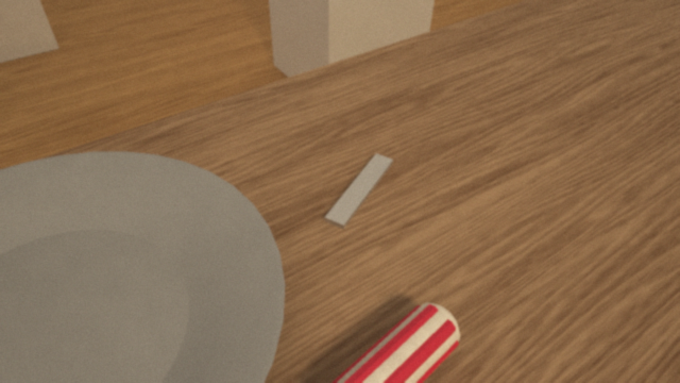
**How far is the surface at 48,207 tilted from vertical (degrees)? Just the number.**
68

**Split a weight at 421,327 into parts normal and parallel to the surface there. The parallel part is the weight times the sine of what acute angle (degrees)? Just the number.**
8

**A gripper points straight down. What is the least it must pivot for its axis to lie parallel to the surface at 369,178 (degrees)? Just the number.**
89

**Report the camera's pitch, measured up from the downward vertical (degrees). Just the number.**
47

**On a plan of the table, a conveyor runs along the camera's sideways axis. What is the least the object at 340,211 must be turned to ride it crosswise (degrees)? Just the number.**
28

